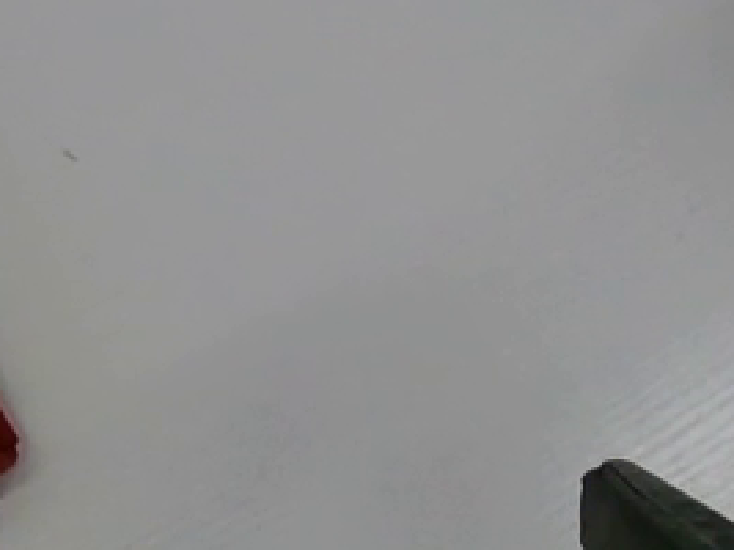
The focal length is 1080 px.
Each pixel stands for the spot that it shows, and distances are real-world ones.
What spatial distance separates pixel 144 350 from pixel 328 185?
8.6 cm

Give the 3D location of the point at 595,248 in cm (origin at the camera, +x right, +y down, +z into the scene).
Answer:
(7.5, -0.8, 36.1)

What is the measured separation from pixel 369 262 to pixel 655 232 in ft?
0.312

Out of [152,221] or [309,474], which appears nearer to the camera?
[309,474]

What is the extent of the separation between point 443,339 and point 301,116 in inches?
3.97

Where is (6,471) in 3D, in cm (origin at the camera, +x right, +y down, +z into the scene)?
(-11.5, 6.3, 33.6)

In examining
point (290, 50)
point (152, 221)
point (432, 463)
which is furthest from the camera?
point (290, 50)

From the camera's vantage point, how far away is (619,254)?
0.360m

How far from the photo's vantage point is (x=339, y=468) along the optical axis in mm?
331

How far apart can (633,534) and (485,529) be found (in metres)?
0.200

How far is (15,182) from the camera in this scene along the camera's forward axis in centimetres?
38.6

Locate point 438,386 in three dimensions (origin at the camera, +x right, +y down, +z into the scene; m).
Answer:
(0.022, 0.036, 0.342)

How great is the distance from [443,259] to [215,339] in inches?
3.16

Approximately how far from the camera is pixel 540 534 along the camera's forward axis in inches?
12.54

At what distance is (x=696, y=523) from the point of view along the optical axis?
0.114 meters

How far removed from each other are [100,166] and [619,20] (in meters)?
0.196

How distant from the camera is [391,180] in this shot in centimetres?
37.7

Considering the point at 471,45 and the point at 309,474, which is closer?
the point at 309,474

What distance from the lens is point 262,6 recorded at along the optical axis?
41.6 centimetres

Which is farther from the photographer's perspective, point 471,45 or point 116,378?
point 471,45

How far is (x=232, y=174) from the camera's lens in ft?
1.254

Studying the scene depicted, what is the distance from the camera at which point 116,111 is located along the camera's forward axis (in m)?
0.398

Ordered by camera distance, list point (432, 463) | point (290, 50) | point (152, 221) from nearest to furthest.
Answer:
point (432, 463), point (152, 221), point (290, 50)
